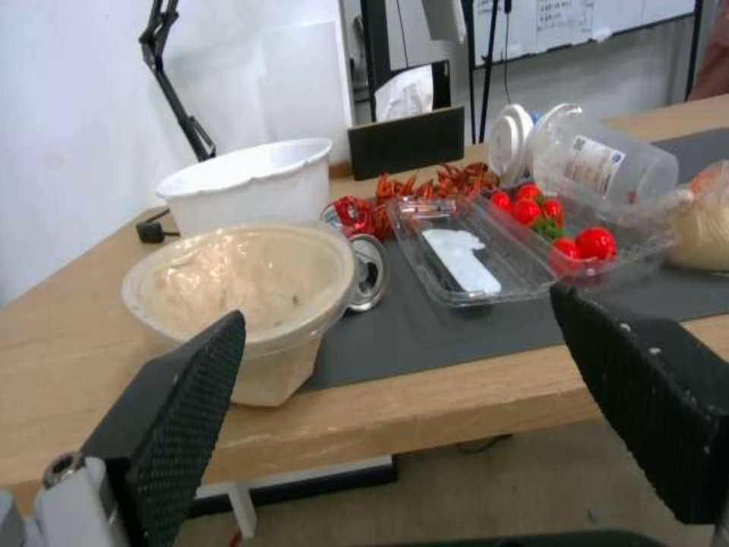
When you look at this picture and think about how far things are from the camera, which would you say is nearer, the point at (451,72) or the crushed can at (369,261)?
The crushed can at (369,261)

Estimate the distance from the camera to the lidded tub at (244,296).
32.1 centimeters

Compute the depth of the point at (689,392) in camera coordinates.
7.0 centimeters

